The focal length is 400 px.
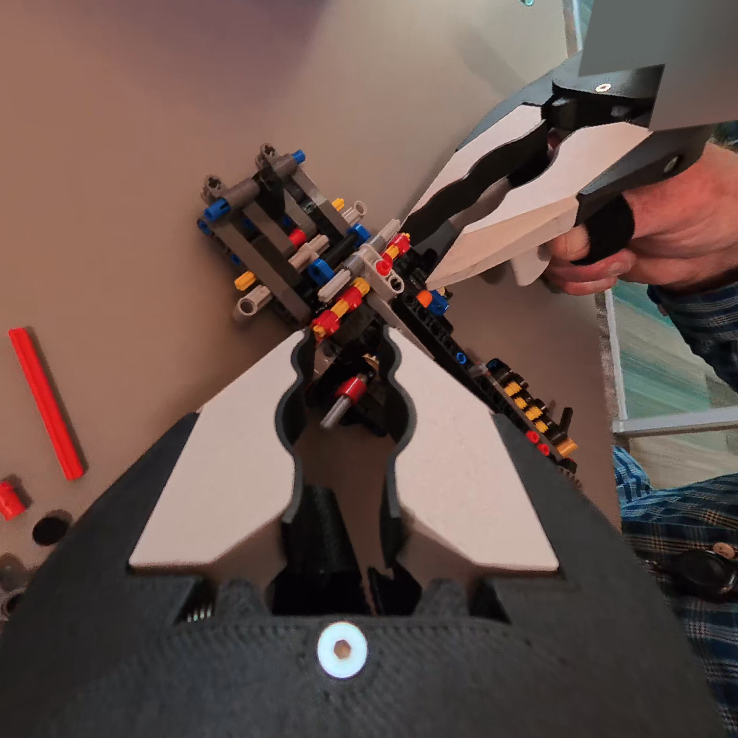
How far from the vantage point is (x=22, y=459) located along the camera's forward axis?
10.7 centimetres

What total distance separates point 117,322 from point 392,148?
17.4cm

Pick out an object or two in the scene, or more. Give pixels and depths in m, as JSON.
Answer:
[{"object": "long red axle", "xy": [45, 402], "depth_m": 0.109}, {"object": "red bush", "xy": [4, 498], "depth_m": 0.099}, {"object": "partly built Lego Technic model", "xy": [277, 231], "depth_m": 0.157}]

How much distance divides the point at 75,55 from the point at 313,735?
0.212 m

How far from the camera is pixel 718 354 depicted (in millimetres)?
303

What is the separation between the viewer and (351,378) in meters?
0.155

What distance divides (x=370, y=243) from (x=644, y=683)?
0.144 metres

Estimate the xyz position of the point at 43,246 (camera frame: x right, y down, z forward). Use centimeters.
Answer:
(-10.6, -3.9, 12.2)

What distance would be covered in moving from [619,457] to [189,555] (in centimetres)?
47.2

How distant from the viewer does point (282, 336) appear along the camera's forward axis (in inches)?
6.35

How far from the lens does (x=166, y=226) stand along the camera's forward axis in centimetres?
14.6

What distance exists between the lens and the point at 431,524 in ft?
0.225

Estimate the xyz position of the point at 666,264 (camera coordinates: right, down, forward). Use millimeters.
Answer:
(169, -59, 239)

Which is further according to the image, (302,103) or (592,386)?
(592,386)

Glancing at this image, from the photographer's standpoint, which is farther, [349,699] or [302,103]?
[302,103]

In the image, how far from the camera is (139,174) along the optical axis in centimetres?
14.5

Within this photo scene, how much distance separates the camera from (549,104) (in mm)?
203
